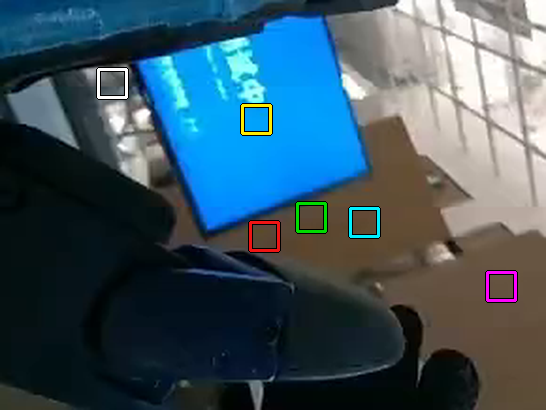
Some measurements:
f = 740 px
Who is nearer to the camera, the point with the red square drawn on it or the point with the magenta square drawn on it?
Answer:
the point with the magenta square drawn on it
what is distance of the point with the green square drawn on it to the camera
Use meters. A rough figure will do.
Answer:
3.6 metres
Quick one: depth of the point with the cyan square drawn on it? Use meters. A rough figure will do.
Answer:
3.6 metres
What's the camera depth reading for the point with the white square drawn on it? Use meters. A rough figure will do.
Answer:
1.3 metres
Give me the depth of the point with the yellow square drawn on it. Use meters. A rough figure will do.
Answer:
1.3 metres
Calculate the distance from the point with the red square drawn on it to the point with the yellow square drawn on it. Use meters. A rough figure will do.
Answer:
2.3 metres
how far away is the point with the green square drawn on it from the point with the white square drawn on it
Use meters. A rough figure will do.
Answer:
2.4 metres
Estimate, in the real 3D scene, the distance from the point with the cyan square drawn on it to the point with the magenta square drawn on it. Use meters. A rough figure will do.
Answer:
0.9 metres
